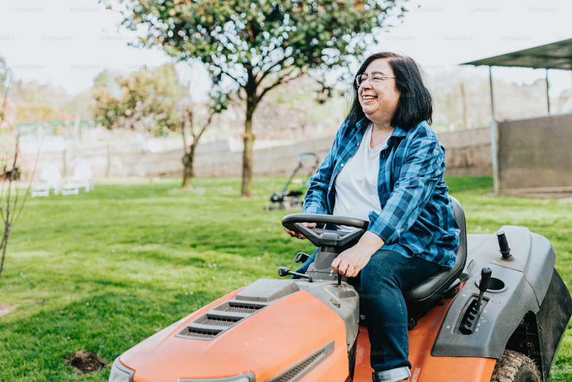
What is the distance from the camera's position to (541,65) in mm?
11406

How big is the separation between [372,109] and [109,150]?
25353mm

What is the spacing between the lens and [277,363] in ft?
5.06

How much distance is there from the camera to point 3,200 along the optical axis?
47.5 ft

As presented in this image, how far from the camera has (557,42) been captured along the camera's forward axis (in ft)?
31.0

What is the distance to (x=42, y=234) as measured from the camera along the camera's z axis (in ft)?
29.8

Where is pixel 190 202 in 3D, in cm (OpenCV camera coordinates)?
(-216, 26, 1262)

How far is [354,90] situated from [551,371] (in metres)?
2.01

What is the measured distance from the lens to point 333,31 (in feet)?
37.2

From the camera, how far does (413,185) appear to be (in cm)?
206

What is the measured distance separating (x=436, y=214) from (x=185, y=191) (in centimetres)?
1414

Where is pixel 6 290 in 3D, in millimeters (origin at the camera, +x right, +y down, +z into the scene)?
(-2775, 983, 5555)

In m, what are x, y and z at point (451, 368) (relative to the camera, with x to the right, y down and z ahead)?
(0.62, 0.66, 2.09)

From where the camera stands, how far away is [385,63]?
2.31 meters

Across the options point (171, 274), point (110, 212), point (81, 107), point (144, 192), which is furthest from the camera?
point (81, 107)

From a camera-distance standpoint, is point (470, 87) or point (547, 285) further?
point (470, 87)

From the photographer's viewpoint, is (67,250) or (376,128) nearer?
(376,128)

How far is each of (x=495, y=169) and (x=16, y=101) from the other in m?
50.9

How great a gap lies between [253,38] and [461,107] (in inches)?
1312

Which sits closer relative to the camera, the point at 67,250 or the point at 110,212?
the point at 67,250

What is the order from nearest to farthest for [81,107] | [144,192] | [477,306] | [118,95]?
1. [477,306]
2. [144,192]
3. [118,95]
4. [81,107]

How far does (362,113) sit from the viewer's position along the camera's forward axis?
2.53m

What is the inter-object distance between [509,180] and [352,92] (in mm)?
10043
